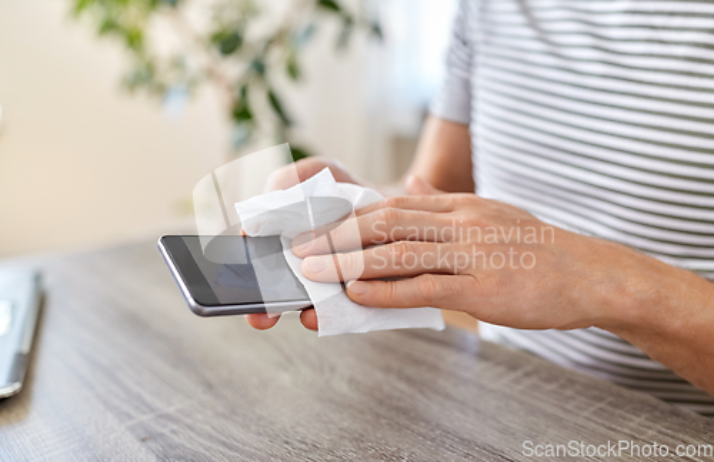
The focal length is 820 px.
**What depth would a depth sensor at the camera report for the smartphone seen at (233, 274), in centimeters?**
43.8 cm.

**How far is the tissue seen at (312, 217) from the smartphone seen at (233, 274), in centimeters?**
5.8 cm.

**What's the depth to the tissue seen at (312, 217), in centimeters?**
46.6 cm.

